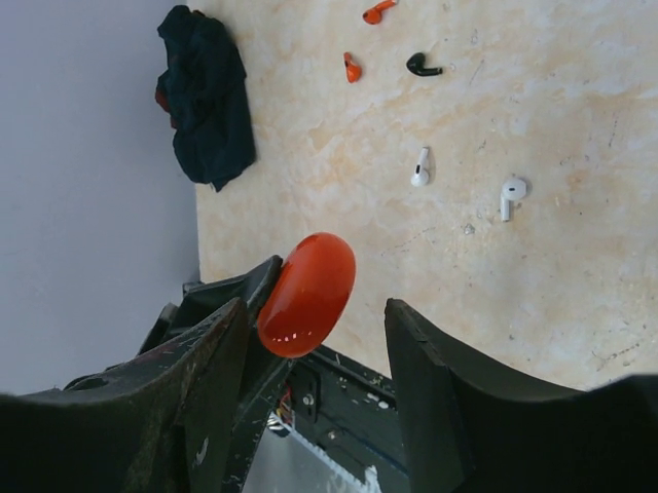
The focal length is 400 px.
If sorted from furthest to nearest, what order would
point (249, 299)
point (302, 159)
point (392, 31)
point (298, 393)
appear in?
1. point (298, 393)
2. point (302, 159)
3. point (392, 31)
4. point (249, 299)

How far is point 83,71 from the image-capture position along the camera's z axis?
1.999 ft

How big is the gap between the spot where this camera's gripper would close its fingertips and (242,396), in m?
0.057

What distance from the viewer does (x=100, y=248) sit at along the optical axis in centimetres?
67.1

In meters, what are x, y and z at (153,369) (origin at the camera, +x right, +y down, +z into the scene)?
(-0.036, 0.025, 0.082)

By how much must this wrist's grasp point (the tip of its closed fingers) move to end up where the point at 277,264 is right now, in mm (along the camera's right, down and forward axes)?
(-18, -14, 20)

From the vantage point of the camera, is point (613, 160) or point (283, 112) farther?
point (283, 112)

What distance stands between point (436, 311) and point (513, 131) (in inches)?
6.34

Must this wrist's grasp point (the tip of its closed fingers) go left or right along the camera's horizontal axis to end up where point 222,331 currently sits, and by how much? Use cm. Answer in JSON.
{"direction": "left", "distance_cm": 2.6}

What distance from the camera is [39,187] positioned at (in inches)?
23.60

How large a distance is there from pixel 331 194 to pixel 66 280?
488 mm

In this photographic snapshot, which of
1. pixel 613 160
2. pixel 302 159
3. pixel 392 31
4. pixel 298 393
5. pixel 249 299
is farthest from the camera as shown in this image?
pixel 298 393

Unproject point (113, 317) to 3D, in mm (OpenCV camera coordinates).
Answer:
(-381, 120, 707)

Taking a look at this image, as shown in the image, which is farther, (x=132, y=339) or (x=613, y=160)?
(x=132, y=339)

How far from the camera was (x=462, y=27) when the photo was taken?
30.6cm

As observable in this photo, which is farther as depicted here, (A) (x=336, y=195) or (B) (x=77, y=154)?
(B) (x=77, y=154)

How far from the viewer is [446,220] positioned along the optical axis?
33.8cm

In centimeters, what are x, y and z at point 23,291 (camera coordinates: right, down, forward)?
(-46.9, 6.3, 61.0)

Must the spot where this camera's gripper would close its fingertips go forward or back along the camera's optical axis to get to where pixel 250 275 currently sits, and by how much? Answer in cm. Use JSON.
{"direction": "forward", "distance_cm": 3.2}

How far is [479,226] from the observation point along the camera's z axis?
0.317m

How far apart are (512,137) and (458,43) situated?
0.088 meters

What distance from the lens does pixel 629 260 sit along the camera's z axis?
24.6 cm

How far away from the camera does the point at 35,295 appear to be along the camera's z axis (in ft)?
2.042

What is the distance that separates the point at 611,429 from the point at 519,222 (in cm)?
28.0

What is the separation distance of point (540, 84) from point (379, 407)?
0.332 meters

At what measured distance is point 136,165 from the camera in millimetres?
682

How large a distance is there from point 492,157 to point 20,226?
0.652m
